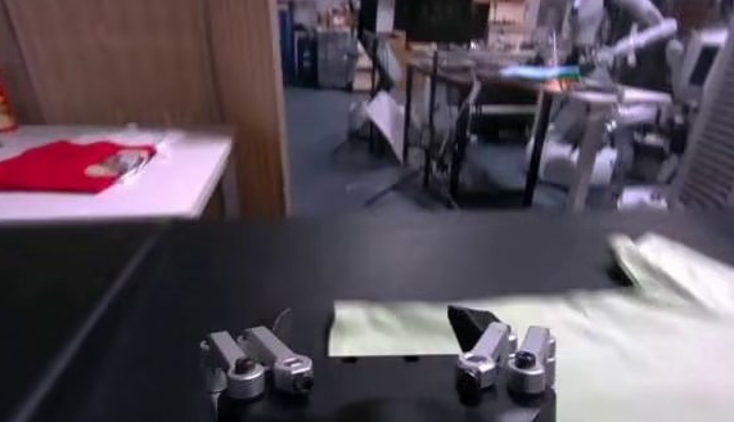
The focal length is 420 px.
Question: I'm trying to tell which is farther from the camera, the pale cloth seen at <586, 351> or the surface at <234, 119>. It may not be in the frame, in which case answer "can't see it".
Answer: The surface at <234, 119>.

